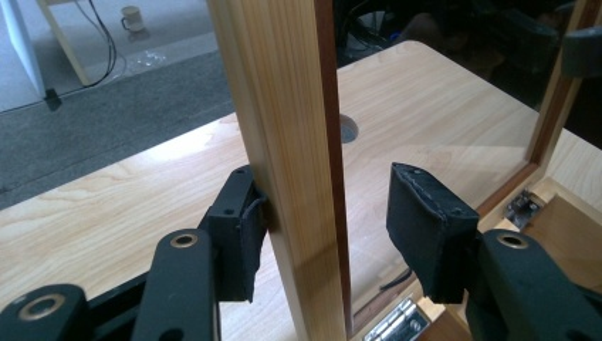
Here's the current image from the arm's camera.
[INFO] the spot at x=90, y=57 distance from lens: 1437 millimeters
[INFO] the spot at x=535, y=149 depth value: 218 millimeters
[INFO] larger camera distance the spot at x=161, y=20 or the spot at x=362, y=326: the spot at x=161, y=20
